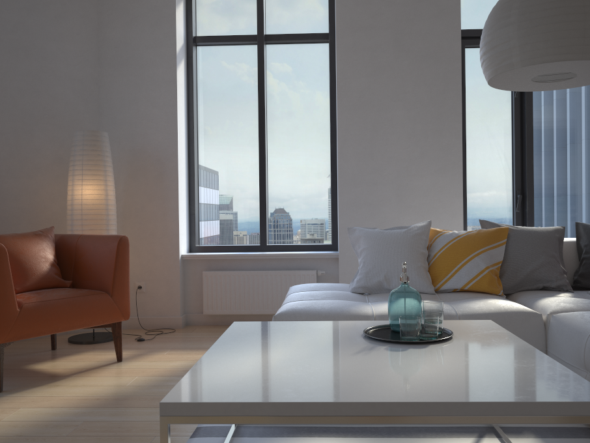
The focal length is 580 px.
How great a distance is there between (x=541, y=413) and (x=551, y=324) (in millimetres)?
1529

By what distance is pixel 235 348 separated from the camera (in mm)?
1957

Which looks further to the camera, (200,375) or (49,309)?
(49,309)

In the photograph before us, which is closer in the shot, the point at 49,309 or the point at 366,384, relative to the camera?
the point at 366,384

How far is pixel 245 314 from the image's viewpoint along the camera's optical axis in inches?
187

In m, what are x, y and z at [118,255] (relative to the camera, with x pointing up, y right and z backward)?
(-0.21, -1.10, -3.61)

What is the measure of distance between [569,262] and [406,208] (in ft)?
4.48

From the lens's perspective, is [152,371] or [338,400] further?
[152,371]

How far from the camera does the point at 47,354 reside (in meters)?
3.88

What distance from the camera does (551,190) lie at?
5.01 meters

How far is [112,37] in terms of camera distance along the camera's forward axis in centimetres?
476

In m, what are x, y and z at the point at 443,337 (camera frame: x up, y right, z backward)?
(-0.42, 0.53, -2.06)

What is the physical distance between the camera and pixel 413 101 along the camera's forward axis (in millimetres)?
4619

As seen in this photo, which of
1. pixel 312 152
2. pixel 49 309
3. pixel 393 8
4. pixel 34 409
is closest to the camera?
pixel 34 409

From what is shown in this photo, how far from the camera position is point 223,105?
17.0 ft

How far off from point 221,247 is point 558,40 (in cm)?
347

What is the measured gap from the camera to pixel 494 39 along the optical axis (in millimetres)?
2317

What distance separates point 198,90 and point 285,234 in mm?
1504

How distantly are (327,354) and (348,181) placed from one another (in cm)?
293

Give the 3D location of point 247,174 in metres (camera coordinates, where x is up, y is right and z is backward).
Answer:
(0.42, -0.42, -5.17)

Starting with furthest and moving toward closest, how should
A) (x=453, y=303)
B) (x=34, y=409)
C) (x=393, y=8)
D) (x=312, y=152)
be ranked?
(x=312, y=152) > (x=393, y=8) > (x=453, y=303) > (x=34, y=409)

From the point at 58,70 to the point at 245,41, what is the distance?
1.56 metres

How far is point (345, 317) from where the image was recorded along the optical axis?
285 cm
